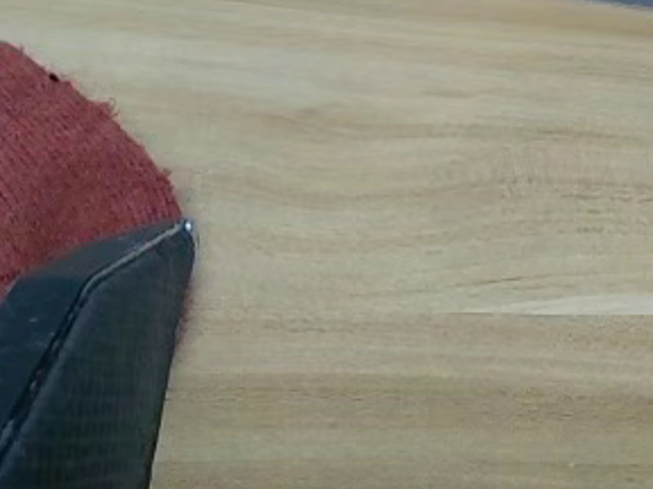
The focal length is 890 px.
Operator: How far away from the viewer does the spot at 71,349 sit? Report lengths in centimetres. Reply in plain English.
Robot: Maybe 7.4 cm.
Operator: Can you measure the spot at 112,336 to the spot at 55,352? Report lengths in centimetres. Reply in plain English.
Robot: The distance is about 1.0 cm.
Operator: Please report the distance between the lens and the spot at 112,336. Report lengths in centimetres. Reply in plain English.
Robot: That's 8.2 cm.
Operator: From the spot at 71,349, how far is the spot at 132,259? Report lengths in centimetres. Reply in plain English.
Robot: ~1.5 cm
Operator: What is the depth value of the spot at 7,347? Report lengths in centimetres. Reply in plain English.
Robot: Looks like 7.4 cm.
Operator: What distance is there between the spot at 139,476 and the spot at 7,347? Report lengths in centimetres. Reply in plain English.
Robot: ~2.3 cm
